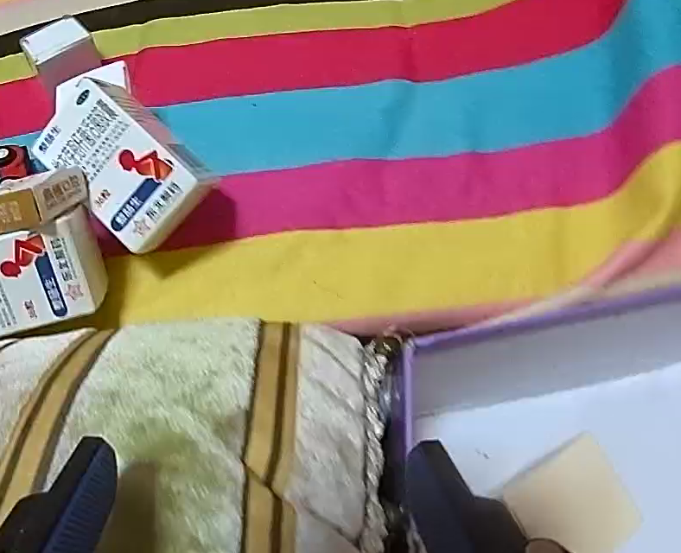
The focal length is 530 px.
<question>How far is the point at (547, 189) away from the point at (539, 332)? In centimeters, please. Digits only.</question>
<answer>7.8</answer>
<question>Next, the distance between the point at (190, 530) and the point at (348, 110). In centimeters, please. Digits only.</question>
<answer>23.6</answer>
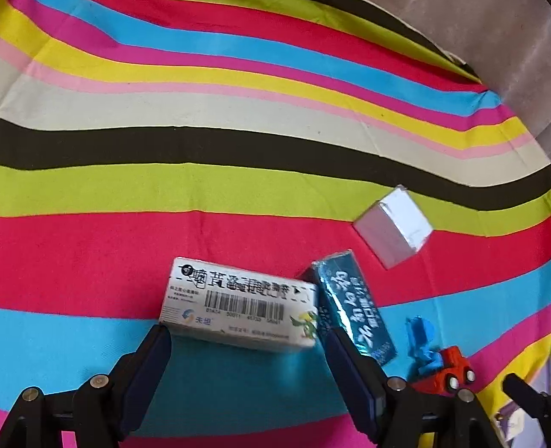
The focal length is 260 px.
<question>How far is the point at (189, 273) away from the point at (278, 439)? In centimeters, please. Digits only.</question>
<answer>10.1</answer>
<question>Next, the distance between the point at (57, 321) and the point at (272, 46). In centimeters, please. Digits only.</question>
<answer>41.3</answer>
